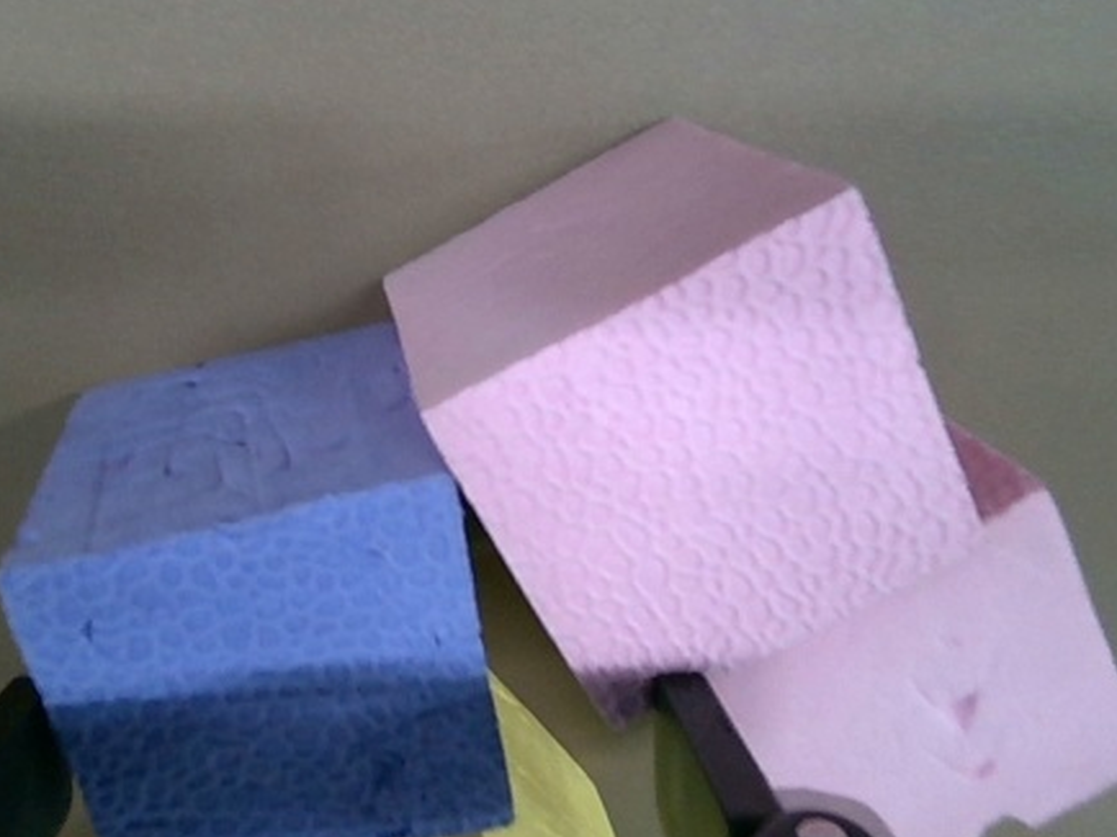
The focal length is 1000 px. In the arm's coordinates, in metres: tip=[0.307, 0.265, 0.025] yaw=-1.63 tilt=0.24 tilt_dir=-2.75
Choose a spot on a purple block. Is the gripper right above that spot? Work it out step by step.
Purple block: pixel (258, 603)
Going straight down, the gripper lands at: (363, 683)
Error right in the picture ≈ -0.014 m
Error up in the picture ≈ 0.034 m
Picture right, in the arm's axes = (cos(yaw), sin(yaw)) = (cos(-1.63), sin(-1.63)) = (-0.059, -0.998)
Picture up, in the arm's axes = (-sin(yaw), cos(yaw)) = (0.998, -0.059)
Move = error right × picture right + error up × picture up = -0.014 × (-0.059, -0.998) + 0.034 × (0.998, -0.059) = (0.035, 0.012) m
Target = tip + move = (0.307, 0.265) + (0.035, 0.012) = (0.342, 0.277) m
Distance to move = √(0.035² + 0.012²) = 0.037 m
Lined up (within 0.02 m)? 0.037 ≥ 0.02, so no
